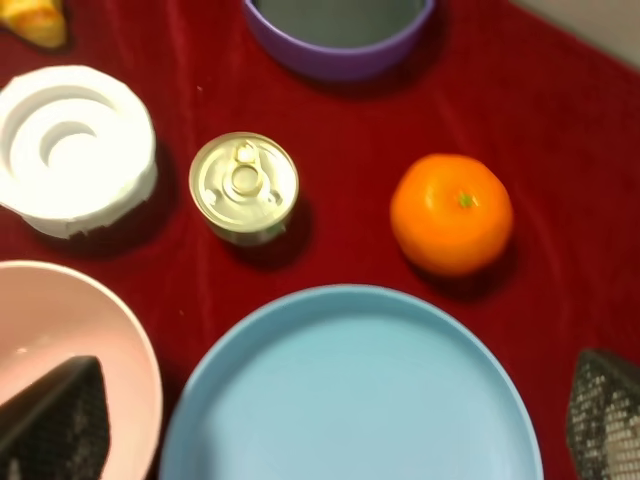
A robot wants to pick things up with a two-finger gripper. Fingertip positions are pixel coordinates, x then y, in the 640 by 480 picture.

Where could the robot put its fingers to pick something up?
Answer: [[177, 200], [310, 193]]

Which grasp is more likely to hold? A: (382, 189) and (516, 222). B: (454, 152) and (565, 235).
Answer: A

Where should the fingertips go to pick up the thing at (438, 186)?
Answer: [[391, 179], [503, 264]]

